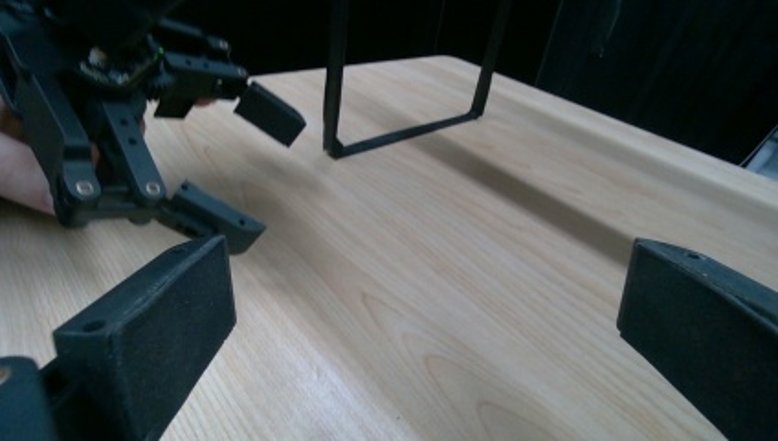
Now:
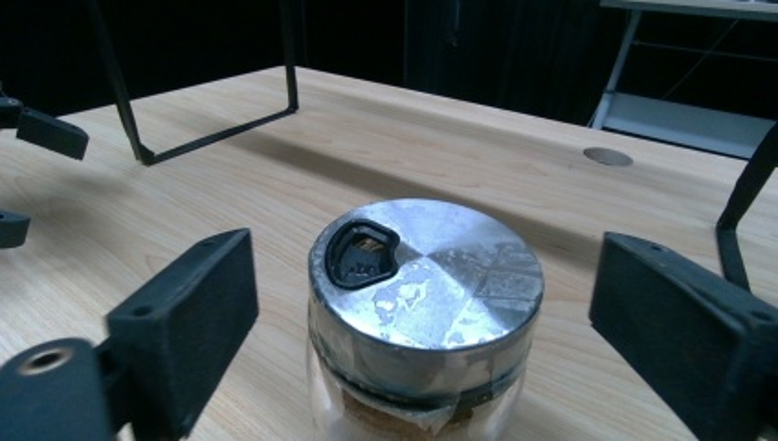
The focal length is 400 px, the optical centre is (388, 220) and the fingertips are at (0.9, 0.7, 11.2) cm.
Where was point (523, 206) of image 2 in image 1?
out of view
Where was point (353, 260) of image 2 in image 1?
out of view
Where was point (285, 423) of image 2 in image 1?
out of view
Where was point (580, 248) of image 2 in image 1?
out of view
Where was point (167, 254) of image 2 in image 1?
[385, 296]
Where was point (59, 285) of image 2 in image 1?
[272, 315]
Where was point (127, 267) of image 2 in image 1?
[343, 305]
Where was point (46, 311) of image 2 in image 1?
[264, 353]
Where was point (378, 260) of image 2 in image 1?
out of view
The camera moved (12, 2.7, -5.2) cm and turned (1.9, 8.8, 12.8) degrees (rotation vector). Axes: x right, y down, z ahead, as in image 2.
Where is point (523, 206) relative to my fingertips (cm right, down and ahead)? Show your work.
In image 1: out of view, so can't triangulate
Depth by eye: about 32.5 cm
Right of the camera = (x - centre x) * depth / focal length = (523 - 388) * 32.5 / 400 = 11.0 cm
Down from the camera = (y - centre y) * depth / focal length = (206 - 220) * 32.5 / 400 = -1.1 cm
From the fingertips = (right, down, depth) - fingertips = (11.0, -1.1, 32.5) - (0.9, 0.7, 11.2) = (10.1, -1.8, 21.3) cm
Is that point where the fingertips would close? no
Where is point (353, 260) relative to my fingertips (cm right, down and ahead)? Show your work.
In image 1: out of view, so can't triangulate
Depth by eye: about 9.8 cm
Right of the camera = (x - centre x) * depth / focal length = (353 - 388) * 9.8 / 400 = -0.9 cm
Down from the camera = (y - centre y) * depth / focal length = (260 - 220) * 9.8 / 400 = 1.0 cm
From the fingertips = (right, down, depth) - fingertips = (-0.9, 1.0, 9.8) - (0.9, 0.7, 11.2) = (-1.8, 0.3, -1.4) cm
Is that point where the fingertips would close? yes
